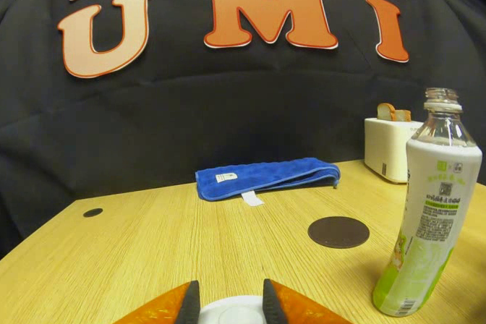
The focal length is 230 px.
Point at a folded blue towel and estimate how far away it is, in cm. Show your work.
Position in the image: (267, 177)
Edges: (197, 189), (340, 175)
Span in pixels = √((340 − 197)² + (189 − 175)²) = 144 px
Physical span ≈ 34.4 cm
Depth = focal length × physical span ÷ span in pixels = 230 × 34.4 ÷ 144 = 54.9 cm
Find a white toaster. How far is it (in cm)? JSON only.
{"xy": [390, 146], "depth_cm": 41.1}
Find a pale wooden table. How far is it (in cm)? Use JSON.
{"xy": [140, 244], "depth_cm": 36.6}
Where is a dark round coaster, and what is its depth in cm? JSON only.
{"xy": [339, 232], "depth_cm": 31.7}
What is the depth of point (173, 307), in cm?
10.7
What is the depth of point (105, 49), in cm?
45.5
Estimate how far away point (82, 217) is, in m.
0.508
